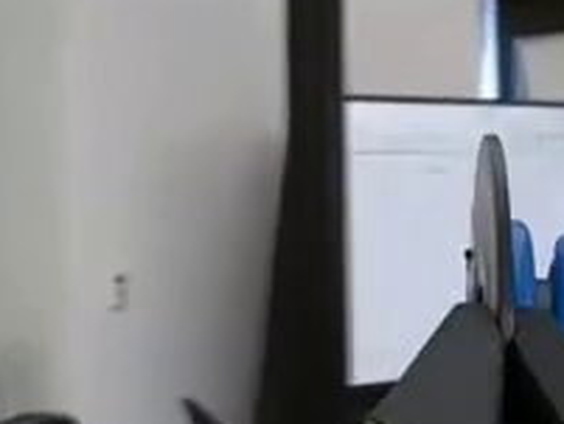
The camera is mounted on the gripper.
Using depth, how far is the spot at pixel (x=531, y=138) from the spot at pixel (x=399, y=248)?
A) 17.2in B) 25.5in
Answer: B
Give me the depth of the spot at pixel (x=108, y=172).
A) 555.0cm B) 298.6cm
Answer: B
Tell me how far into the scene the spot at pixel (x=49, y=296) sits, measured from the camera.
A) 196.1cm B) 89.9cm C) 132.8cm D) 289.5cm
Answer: D
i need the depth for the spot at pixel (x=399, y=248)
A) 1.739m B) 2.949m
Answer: B
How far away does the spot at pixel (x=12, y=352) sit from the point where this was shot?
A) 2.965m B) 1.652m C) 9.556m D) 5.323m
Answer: A
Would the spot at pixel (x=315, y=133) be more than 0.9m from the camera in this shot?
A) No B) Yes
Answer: A
